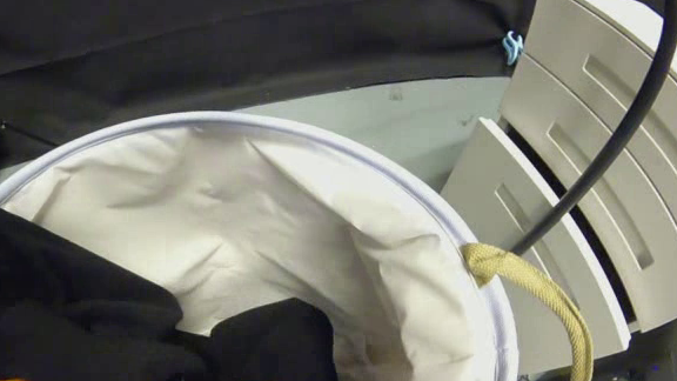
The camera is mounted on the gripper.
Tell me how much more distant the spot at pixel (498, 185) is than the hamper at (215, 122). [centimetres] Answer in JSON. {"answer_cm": 24.7}
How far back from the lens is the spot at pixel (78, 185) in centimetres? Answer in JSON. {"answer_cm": 26.8}
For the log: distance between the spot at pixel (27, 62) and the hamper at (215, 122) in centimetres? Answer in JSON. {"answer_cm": 71.9}
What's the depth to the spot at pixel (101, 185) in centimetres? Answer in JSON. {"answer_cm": 28.2}
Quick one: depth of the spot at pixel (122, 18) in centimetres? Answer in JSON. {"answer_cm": 64.8}
